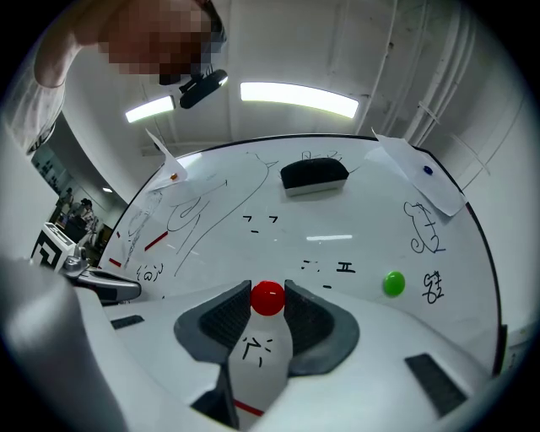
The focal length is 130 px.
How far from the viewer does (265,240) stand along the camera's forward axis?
0.184 metres

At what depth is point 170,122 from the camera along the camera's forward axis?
79.09 inches

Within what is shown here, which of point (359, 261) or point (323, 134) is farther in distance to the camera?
point (323, 134)

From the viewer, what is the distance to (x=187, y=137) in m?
2.256

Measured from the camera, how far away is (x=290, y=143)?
1.140ft

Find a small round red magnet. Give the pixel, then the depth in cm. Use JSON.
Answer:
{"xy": [268, 298], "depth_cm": 9.9}

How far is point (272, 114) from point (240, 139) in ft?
2.617

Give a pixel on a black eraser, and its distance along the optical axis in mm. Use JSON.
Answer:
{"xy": [314, 175], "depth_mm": 201}

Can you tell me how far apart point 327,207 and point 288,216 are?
0.215 feet

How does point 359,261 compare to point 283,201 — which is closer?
point 359,261

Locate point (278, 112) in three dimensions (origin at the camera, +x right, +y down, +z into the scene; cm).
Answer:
(14.3, -163.4, 166.9)

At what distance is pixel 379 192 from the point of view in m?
0.190

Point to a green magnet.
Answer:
(394, 284)

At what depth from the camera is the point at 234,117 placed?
1.850 meters

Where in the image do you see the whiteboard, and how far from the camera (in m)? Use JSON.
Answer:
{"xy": [337, 229], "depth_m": 0.171}

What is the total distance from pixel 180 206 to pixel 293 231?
0.902 ft

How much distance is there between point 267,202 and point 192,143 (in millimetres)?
3132

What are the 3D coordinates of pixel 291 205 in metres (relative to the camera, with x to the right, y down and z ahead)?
(0.037, -0.019, 0.212)

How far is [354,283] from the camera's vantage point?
0.412ft

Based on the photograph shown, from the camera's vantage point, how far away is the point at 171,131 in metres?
2.163
